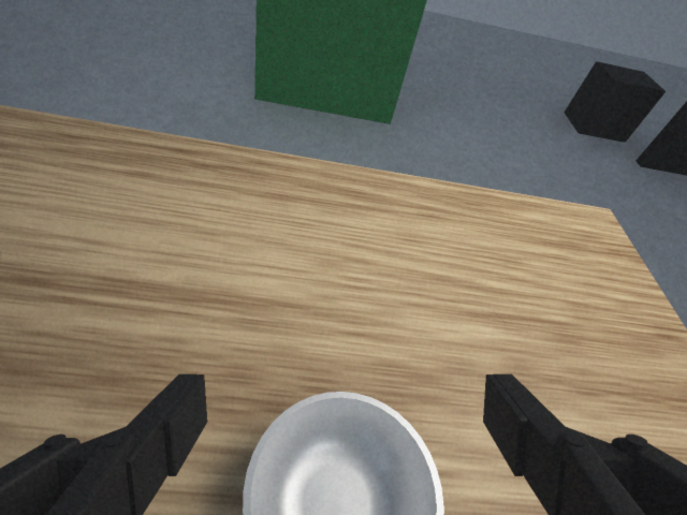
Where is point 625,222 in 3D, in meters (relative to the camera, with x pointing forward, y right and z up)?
(2.109, 1.485, 0.184)

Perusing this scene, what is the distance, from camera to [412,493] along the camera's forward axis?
183 mm

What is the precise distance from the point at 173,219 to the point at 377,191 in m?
0.168

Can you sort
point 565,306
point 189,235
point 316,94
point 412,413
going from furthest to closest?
point 316,94 → point 565,306 → point 189,235 → point 412,413

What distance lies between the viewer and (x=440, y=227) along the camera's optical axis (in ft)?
1.095

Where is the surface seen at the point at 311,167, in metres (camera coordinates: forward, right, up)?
(0.357, -0.028, 0.080)

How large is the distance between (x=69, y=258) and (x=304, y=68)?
212.3 centimetres

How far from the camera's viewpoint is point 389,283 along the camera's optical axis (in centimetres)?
28.3

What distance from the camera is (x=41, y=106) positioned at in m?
1.865

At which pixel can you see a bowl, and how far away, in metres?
[341, 462], 0.196 metres

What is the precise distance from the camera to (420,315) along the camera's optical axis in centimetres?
26.9

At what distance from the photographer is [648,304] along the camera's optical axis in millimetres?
318

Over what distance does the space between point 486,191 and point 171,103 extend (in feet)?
6.949

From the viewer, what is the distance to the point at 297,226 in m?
0.304

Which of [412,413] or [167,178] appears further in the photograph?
[167,178]

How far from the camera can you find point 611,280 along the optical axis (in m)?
0.329

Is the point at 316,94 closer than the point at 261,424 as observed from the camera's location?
No

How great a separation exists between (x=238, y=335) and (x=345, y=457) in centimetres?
9.0
